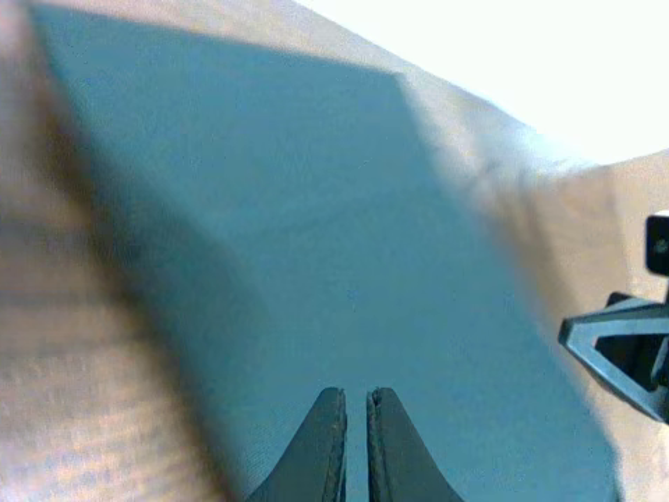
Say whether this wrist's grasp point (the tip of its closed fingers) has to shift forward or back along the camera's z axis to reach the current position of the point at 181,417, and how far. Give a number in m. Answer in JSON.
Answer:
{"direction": "forward", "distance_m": 0.059}

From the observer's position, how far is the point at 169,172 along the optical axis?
6.58 inches

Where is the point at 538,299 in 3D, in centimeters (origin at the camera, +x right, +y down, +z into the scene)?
(20.4, 4.8, 44.0)

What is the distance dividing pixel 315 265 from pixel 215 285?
56 mm

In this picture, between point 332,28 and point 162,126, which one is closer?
point 162,126

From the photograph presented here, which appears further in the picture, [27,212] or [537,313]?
[537,313]

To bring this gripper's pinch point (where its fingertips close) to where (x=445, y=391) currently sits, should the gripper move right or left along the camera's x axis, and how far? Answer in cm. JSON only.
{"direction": "right", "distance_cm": 6.4}

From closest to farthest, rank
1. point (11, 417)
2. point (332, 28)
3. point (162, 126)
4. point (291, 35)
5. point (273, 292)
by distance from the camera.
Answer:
point (11, 417)
point (162, 126)
point (273, 292)
point (291, 35)
point (332, 28)

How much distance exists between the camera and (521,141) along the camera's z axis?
19.76 inches

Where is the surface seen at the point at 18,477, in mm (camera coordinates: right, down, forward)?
(-81, 58, 120)

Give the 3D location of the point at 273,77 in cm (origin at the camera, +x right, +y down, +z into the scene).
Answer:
(-2.9, -8.3, 21.7)

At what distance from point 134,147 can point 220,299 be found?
0.061 m

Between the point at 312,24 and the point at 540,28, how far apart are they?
0.198 metres

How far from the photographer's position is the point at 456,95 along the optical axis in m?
0.382

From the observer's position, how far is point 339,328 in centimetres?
21.9

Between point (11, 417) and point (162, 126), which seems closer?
point (11, 417)

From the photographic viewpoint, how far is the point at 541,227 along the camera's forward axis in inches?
19.47

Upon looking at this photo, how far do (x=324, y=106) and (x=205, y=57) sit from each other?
2.80 inches

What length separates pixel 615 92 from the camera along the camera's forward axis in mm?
512

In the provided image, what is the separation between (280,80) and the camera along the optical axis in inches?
8.68

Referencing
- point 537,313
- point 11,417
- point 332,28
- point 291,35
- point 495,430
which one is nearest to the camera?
point 11,417

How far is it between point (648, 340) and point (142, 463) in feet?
0.893

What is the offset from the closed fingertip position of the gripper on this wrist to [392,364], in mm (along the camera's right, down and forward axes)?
(26, 27, 148)

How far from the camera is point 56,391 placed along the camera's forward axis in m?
0.129

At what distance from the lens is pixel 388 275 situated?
25.8 cm

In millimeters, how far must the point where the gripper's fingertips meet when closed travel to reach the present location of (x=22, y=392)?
92
